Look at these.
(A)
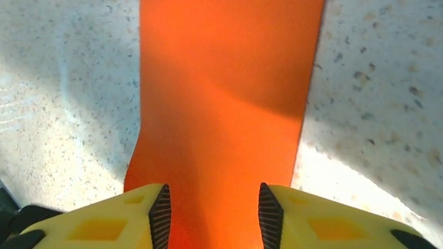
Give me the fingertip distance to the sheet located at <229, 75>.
Around 2.0 inches to the sheet located at <229, 75>.
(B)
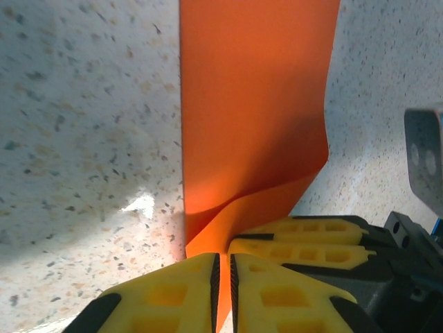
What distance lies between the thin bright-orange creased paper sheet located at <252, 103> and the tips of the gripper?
My estimate: 2.8 inches.
